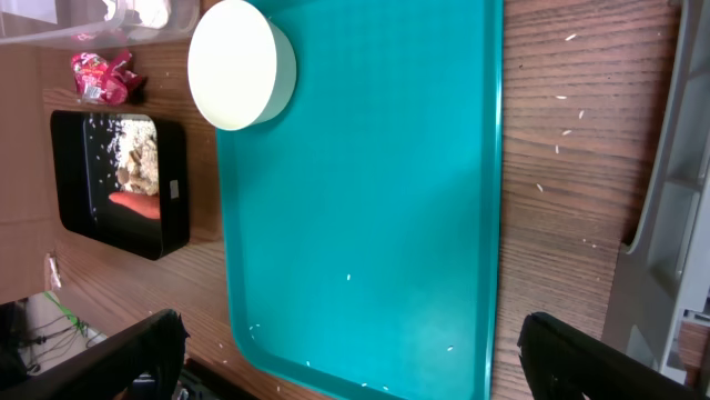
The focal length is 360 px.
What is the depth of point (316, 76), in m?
0.350
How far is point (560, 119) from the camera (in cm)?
25.8
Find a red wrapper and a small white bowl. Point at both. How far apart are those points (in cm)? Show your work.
Red wrapper: at (107, 82), depth: about 46.9 cm
Small white bowl: at (240, 59), depth: about 34.6 cm
Gap in the image plane: about 21.5 cm
Depth gap = 46.9 - 34.6 = 12.3 cm
Total distance = sqrt(gap in the image plane^2 + depth gap^2) = sqrt(21.5^2 + 12.3^2) = 24.8 cm
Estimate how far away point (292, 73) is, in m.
0.352
